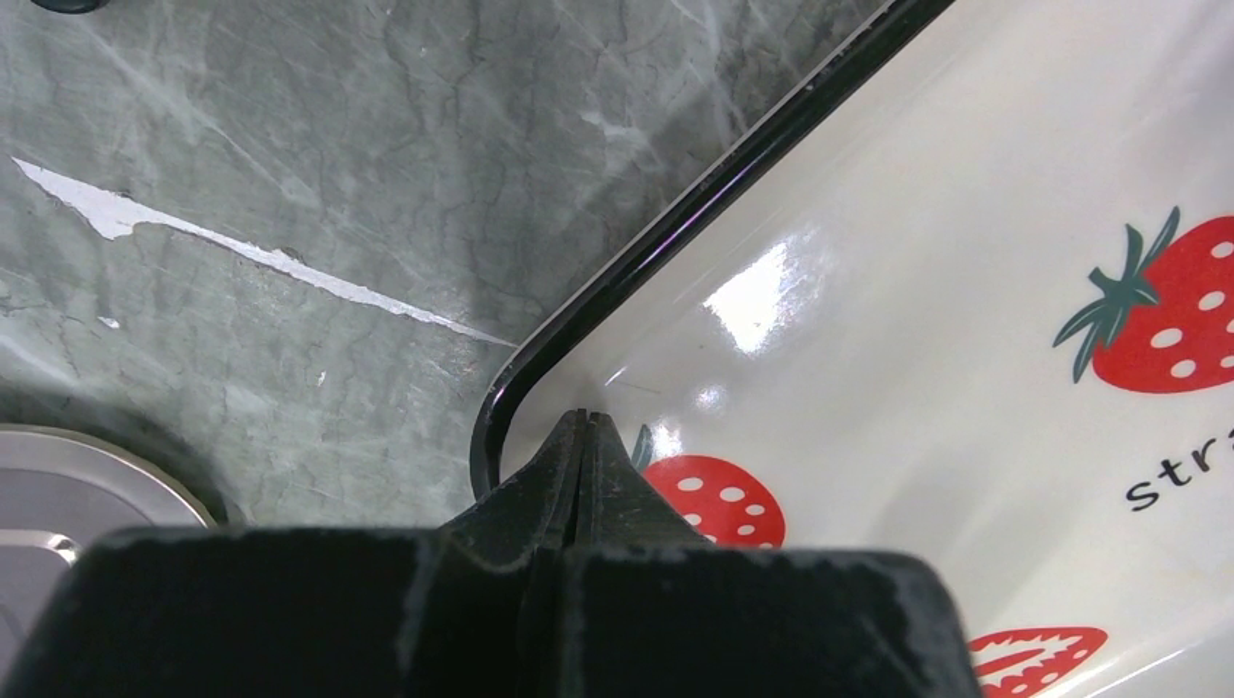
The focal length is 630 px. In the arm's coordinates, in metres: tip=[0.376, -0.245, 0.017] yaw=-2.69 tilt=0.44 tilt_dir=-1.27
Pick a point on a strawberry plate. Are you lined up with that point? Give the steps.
Strawberry plate: pixel (897, 348)
Spot straight below the gripper: (589, 413)
Error right in the picture: about 0.074 m
Error up in the picture: about 0.016 m
Picture right, in the arm's axes = (cos(yaw), sin(yaw)) = (cos(-2.69), sin(-2.69)) = (-0.900, -0.436)
Picture up, in the arm's axes = (-sin(yaw), cos(yaw)) = (0.436, -0.900)
Move = error right * picture right + error up * picture up = 0.074 * (-0.900, -0.436) + 0.016 * (0.436, -0.900) = (-0.060, -0.047) m
New position = tip + move = (0.376, -0.245) + (-0.060, -0.047) = (0.316, -0.292) m
Length of the move = sqrt((-0.060)^2 + (-0.047)^2) = 0.076 m
Lined up (within 0.02 m)? 0.076 >= 0.02, so no
